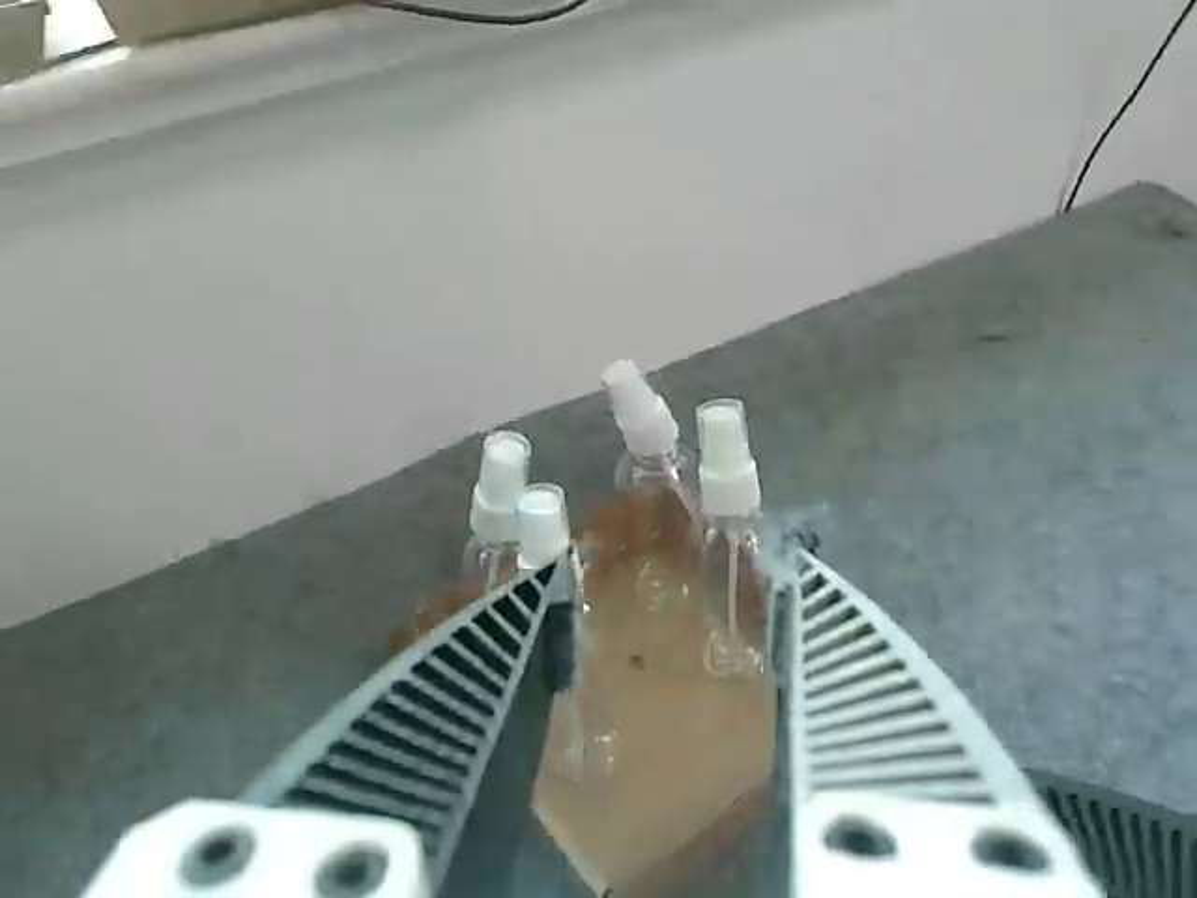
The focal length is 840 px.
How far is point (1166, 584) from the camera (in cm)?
40.1
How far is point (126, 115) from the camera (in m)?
0.363
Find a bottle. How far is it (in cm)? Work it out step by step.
Pixel: (730, 481)
Edge pixels: (701, 538), (757, 537)
Apparent span = √((757 - 701)² + (538 - 537)²) = 56 px
True span ≈ 2.3 cm
Distance from the camera = focal length × true span / apparent span = 840 × 2.3 / 56 = 34.5 cm
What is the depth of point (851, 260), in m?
0.609
